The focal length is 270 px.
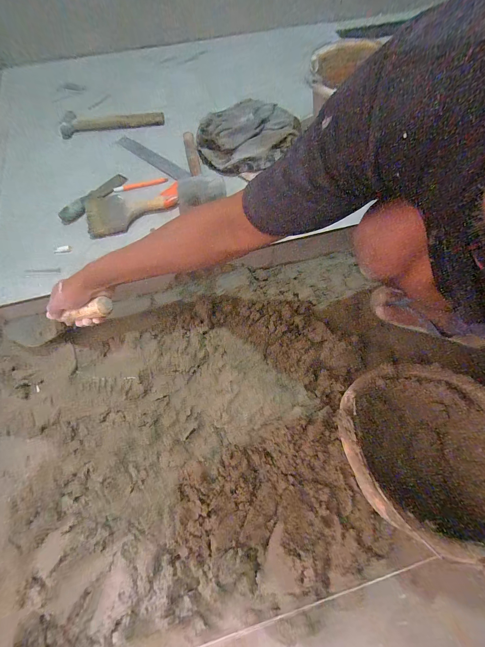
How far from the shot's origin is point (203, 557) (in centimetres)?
41.8

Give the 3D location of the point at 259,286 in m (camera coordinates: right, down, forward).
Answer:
(0.039, -0.088, 0.632)

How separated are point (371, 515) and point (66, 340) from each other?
0.650m

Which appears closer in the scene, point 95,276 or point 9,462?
point 95,276

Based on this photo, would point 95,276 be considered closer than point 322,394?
Yes

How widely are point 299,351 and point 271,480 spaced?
0.241 meters

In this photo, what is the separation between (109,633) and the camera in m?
0.389

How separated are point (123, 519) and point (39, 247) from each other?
54.7cm

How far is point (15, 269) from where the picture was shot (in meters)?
0.550

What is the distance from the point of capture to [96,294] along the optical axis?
43.8 centimetres

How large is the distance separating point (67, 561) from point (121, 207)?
0.659m

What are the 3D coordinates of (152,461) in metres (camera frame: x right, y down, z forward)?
(-0.159, 0.242, 0.472)

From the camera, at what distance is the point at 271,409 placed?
1.616 feet

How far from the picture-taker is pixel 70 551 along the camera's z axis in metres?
0.424

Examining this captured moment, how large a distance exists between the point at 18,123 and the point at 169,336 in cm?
63.8

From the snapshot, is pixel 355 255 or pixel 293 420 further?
pixel 355 255

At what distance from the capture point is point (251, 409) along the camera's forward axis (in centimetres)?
48.5

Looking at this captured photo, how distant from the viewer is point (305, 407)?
1.662ft

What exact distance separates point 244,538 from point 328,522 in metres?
0.141

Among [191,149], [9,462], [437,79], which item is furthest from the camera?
[191,149]

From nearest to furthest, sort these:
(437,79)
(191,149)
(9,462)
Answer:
(437,79), (9,462), (191,149)

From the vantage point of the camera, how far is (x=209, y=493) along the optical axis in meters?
0.452

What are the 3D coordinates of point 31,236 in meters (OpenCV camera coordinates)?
(-0.437, -0.181, 0.557)
